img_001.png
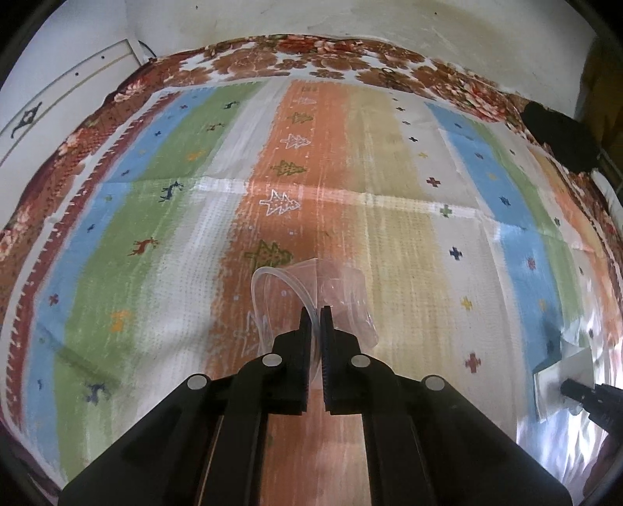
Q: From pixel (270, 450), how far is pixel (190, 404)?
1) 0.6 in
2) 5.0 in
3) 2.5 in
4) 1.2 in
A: 2
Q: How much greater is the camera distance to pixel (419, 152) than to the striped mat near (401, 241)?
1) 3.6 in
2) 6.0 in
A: 1
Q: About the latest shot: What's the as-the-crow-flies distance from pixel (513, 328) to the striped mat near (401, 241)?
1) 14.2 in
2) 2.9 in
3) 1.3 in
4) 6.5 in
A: 4
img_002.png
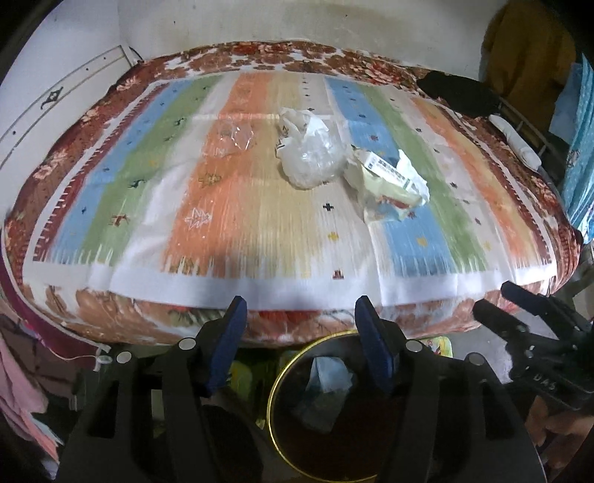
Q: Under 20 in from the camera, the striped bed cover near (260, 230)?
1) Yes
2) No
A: 1
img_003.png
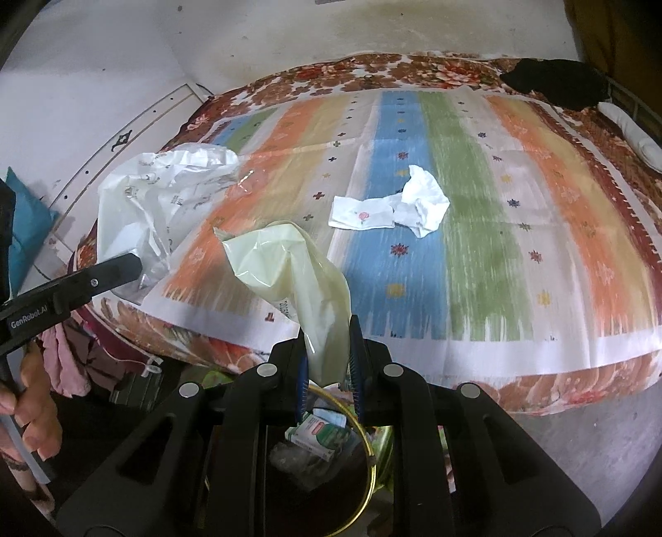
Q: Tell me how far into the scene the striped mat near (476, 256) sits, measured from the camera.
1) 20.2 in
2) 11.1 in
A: 2
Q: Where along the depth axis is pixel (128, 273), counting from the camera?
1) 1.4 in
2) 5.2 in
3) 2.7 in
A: 2
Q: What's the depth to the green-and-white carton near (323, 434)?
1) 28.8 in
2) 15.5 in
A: 2
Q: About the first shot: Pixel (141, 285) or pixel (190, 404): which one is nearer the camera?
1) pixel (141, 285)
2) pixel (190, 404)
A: 2
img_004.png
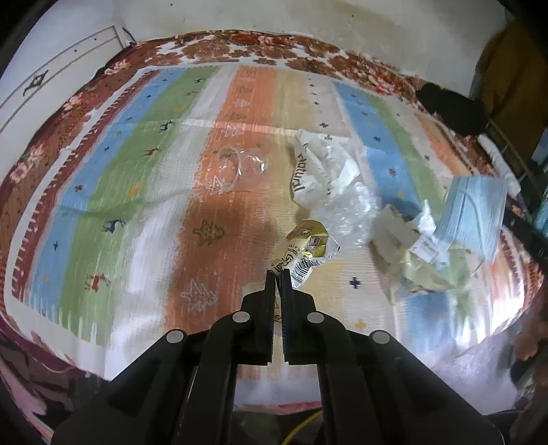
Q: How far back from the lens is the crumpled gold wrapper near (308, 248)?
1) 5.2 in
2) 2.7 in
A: 1
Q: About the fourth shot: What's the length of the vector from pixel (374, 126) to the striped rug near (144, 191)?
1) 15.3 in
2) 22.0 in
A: 2
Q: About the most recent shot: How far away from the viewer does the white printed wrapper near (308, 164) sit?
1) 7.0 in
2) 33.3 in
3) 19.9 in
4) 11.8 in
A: 4
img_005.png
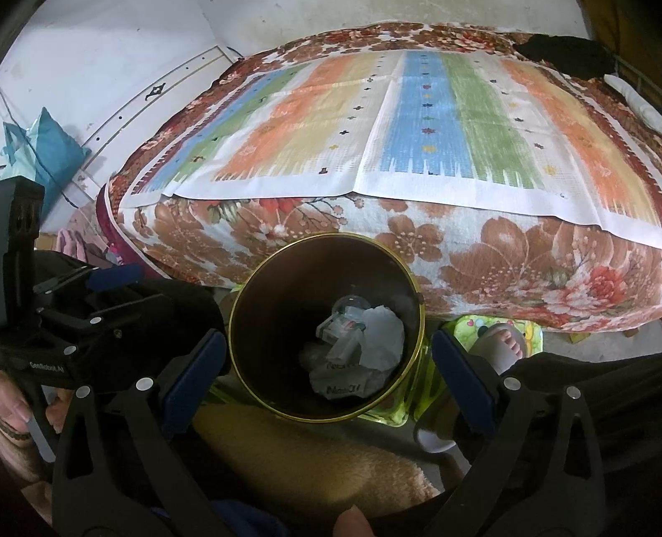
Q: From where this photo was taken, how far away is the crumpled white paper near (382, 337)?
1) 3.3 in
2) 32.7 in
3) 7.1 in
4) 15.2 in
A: 4
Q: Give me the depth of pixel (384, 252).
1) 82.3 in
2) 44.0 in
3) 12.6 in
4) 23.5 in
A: 3
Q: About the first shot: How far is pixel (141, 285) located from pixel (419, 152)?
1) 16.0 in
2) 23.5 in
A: 1
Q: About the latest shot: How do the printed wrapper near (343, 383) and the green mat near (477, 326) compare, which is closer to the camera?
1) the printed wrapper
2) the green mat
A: 1
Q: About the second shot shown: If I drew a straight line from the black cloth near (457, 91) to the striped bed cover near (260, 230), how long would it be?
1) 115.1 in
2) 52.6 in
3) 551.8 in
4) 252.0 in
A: 2
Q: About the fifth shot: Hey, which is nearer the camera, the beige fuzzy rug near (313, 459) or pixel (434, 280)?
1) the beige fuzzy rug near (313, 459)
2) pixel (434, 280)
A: 1
